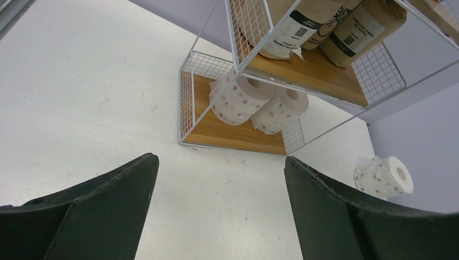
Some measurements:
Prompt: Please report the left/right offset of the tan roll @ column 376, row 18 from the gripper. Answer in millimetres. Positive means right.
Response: +245

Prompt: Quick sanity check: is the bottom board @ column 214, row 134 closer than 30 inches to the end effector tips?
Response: yes

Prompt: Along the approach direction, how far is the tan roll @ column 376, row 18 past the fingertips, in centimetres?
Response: 30.6

